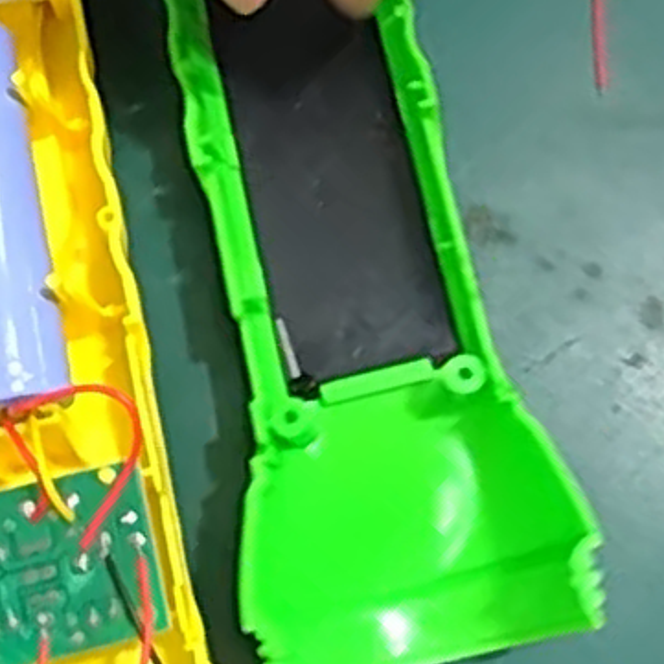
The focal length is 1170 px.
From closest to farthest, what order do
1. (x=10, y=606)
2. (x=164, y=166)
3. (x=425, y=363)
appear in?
(x=10, y=606) < (x=425, y=363) < (x=164, y=166)

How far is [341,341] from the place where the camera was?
0.200m

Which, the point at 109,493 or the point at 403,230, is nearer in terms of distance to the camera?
the point at 109,493

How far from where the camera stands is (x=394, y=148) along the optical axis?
0.682ft

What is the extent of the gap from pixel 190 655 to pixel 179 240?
0.251ft

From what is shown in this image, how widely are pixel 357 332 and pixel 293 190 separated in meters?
0.029

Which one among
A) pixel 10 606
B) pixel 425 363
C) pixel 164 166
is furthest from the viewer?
pixel 164 166

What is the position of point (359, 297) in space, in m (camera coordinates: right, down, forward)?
(0.005, -0.006, 0.202)

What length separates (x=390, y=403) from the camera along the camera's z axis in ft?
0.649

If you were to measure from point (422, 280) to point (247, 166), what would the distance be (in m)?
0.038

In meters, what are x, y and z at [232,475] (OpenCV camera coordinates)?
(-0.017, 0.025, 0.206)

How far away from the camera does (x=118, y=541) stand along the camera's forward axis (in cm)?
17.5

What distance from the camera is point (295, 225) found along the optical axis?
0.207m

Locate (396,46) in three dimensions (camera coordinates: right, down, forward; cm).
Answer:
(1.1, -5.0, 20.3)

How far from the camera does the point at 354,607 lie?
0.596 ft

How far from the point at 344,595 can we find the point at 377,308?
1.92 inches

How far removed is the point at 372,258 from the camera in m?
0.204

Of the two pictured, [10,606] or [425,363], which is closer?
[10,606]

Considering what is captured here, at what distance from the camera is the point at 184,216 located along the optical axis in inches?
8.54

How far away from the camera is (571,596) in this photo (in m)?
0.174

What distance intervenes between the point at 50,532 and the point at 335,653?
0.047 metres

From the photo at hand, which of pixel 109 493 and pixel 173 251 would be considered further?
pixel 173 251
